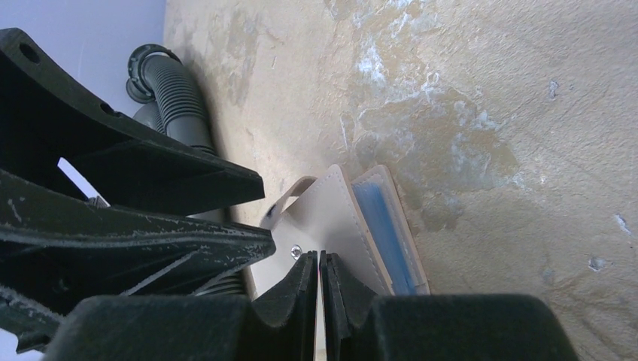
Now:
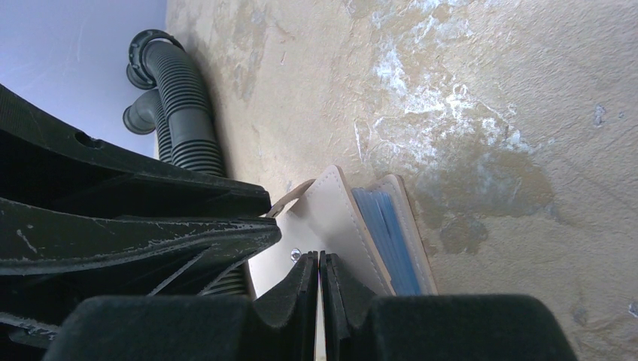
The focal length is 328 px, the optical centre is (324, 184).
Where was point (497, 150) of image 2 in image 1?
[468, 129]
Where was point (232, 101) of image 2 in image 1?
[227, 107]
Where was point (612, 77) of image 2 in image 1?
[561, 54]
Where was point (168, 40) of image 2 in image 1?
[166, 54]
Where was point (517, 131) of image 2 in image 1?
[484, 111]
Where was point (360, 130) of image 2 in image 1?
[346, 123]
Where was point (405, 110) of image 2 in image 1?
[385, 101]
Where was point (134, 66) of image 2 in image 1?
[133, 79]
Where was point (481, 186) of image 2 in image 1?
[456, 164]
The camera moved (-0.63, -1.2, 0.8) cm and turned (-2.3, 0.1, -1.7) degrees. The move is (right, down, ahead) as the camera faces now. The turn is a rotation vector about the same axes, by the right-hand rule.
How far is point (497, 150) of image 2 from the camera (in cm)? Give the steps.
Same point in image 1: (468, 129)
Lens distortion: small
With the camera's turn undone = (468, 129) rotated by (2.3, -0.1, 1.7) degrees = (470, 120)
Shift in y = 120 - 150 = -30 px
Pixels from centre = 120 - 184 = -64 px
Depth = (focal length · move down - pixels from centre · move ahead) / shift = (328 · (-1.2) - (-64) · 0.8) / (-30) = (-393.6 - (-51.2)) / (-30) = -342.4 / (-30) = 11.4 cm
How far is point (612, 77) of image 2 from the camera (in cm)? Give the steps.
Same point in image 1: (561, 54)
Lens distortion: small
With the camera's turn undone = (561, 54) rotated by (2.3, -0.1, 1.7) degrees = (568, 46)
Shift in x = 568 - 612 = -44 px
Pixels from centre = 568 - 324 = 244 px
Depth = (focal length · move right - pixels from centre · move ahead) / shift = (328 · (-0.63) - 244 · 0.8) / (-44) = (-206.64 - 195.2) / (-44) = -401.84 / (-44) = 9.1 cm
